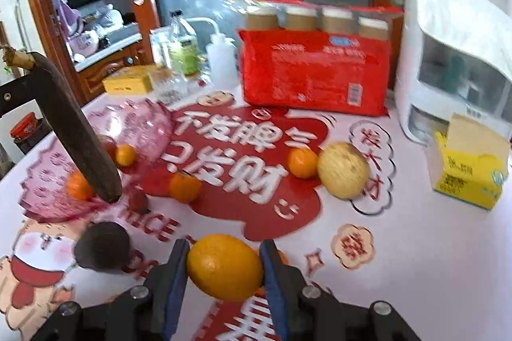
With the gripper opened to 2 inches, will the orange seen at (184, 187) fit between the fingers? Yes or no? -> Yes.
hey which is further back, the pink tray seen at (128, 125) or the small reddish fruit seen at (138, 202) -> pink tray
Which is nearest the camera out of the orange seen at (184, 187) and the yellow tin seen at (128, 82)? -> orange
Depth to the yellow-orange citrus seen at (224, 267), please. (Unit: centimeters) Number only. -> 10.0
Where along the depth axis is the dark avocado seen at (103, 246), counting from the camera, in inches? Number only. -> 8.9
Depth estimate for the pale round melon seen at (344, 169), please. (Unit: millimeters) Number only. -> 250
